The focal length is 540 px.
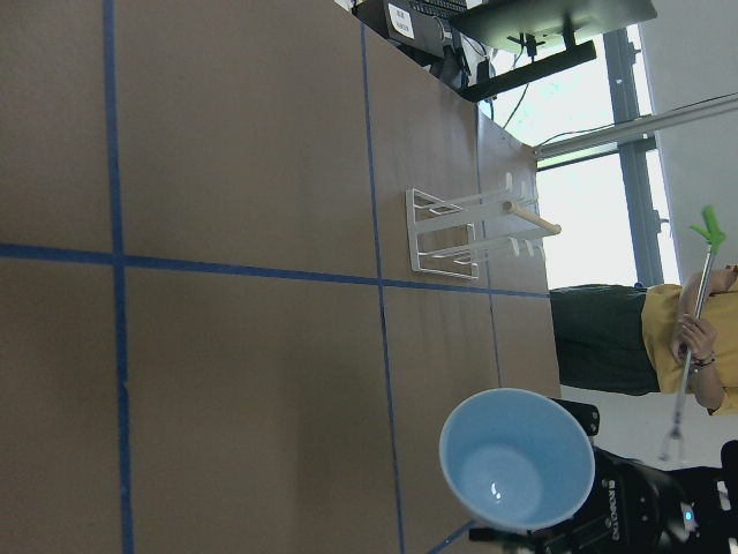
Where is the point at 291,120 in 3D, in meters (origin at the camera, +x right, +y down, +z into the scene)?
(-0.096, -0.196, 0.658)

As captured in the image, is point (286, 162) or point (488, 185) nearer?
point (286, 162)

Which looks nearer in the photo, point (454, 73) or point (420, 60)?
point (420, 60)

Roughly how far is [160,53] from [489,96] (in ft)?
3.01

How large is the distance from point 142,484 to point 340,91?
55.3 cm

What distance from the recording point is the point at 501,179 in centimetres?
124.4

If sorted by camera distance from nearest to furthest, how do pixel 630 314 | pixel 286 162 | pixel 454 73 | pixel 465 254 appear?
1. pixel 286 162
2. pixel 465 254
3. pixel 454 73
4. pixel 630 314

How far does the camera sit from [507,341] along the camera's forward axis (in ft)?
3.77

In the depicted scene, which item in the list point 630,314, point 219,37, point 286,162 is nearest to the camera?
point 219,37

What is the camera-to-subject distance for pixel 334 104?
2.419 feet

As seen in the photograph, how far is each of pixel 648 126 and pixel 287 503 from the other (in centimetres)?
121.3

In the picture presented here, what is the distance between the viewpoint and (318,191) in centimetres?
68.6

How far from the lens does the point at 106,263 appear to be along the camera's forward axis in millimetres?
445

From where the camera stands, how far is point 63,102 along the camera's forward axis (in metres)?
0.43

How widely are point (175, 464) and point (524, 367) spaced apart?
0.90 m

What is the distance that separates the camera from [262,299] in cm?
58.2

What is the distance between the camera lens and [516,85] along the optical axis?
48.68 inches

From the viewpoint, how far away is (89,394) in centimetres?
41.9

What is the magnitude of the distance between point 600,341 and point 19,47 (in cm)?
148.0

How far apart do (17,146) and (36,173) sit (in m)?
0.02

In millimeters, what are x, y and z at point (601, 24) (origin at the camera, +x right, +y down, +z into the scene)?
(509, -561, 1175)

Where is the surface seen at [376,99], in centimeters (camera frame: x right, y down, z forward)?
(1.1, -27.9, 83.1)

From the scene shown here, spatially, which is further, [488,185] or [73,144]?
[488,185]
